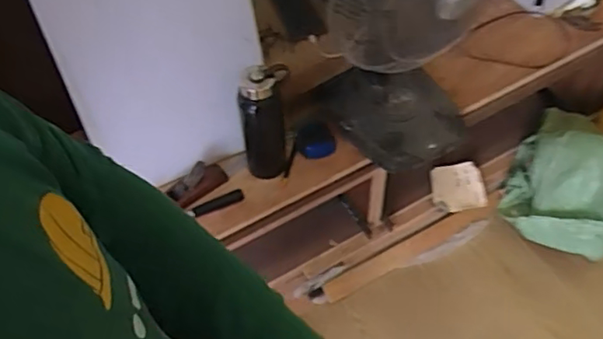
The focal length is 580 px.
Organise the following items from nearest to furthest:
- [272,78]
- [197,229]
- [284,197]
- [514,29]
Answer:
[197,229] → [272,78] → [284,197] → [514,29]

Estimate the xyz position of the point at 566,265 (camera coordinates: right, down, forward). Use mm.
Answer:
(677, 245, 1481)

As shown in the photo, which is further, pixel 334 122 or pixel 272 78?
pixel 334 122

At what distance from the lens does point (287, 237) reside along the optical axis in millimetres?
1499

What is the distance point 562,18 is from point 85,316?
145.0 cm

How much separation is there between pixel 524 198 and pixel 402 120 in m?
0.49

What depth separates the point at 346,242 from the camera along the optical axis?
1.50m

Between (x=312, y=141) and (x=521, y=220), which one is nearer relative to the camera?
(x=312, y=141)

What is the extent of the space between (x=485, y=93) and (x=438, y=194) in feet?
1.18

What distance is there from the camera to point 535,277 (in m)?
1.49

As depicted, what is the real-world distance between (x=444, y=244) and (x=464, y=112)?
0.41 meters

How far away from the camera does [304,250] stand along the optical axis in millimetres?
1492

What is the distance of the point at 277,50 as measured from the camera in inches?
48.04

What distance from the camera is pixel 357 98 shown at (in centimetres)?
127.5

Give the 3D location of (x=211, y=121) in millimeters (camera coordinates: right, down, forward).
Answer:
(-181, -96, 1169)

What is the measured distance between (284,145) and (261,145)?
59 mm

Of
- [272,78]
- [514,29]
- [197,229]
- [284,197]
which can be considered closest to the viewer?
[197,229]

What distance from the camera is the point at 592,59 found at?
146.7 cm

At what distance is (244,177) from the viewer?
1213 mm

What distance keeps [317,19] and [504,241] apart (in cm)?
76.4

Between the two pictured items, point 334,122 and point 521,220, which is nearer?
point 334,122

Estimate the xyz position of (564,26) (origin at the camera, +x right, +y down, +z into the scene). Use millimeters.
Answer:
(650, -352, 1435)

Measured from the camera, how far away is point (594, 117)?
5.634ft
